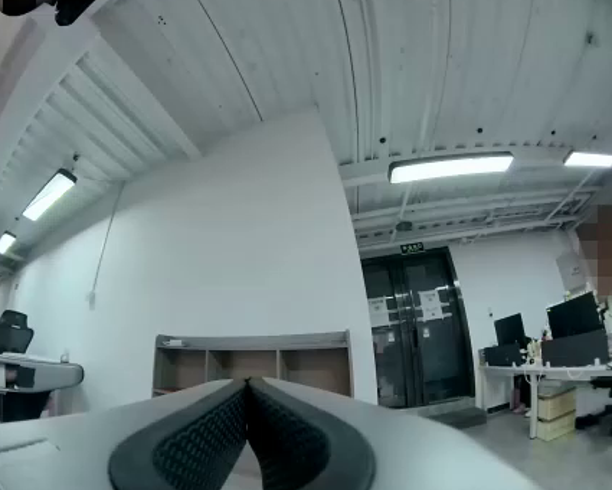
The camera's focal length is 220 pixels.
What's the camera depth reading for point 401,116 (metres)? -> 1.74
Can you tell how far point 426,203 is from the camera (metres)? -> 2.60
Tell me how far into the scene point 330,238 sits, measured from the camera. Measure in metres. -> 1.04
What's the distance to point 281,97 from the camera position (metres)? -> 1.48
